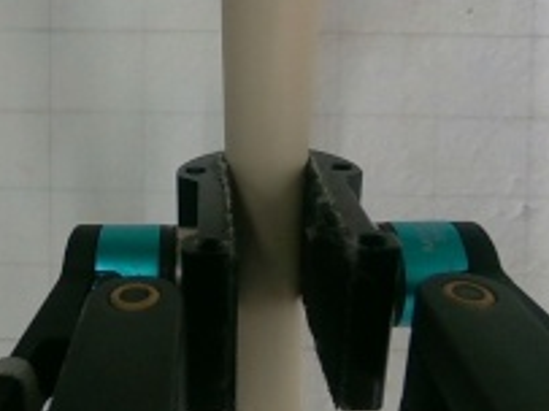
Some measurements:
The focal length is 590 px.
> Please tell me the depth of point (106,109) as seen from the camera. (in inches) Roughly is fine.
Point (106,109) sits about 6 inches away.
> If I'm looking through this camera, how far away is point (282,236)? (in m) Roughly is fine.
Roughly 0.09 meters from the viewpoint.
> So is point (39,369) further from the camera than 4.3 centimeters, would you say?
Yes.
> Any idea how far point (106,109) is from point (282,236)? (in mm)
Around 74 millimeters.
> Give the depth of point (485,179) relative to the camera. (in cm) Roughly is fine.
Roughly 15 centimeters.
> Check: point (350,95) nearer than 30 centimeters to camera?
Yes.
